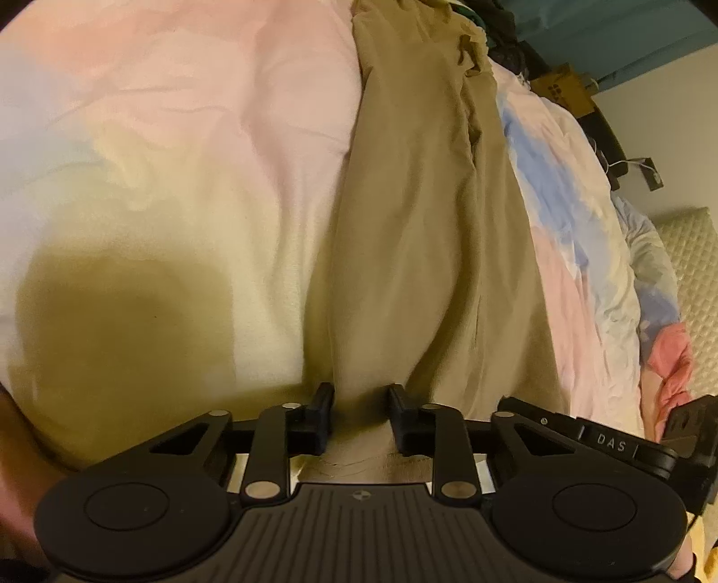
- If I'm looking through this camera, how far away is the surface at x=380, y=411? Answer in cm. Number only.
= 15.5
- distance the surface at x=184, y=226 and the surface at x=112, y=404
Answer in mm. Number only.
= 84
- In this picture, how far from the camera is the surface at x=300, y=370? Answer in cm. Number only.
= 15.7
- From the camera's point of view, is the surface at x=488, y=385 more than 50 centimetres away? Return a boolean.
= false
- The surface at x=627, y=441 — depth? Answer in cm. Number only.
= 15.2
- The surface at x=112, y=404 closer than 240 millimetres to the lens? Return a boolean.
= true
